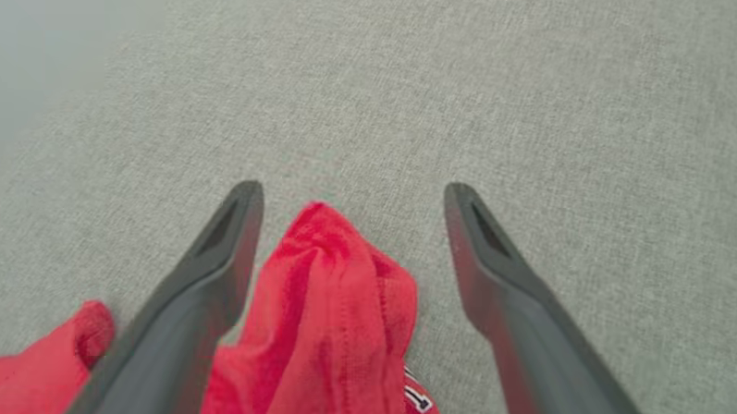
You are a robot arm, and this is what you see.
Looking at the garment at pixel column 324, row 315 and point column 173, row 207, the camera sits closer to the garment at pixel column 324, row 315.
Looking at point column 436, row 175 and point column 53, row 119, the camera sits closer to point column 436, row 175.
Looking at point column 193, row 287 and point column 290, row 272, the camera sits closer to point column 193, row 287.
Looking at point column 644, row 100 and point column 75, row 354, the camera sits closer to point column 75, row 354.
The estimated distance from point column 436, row 175 to the garment at pixel column 324, row 315 is 9.4 centimeters.
Measured point to point, point column 53, row 119 and point column 290, row 272 are 26.2 centimeters apart.
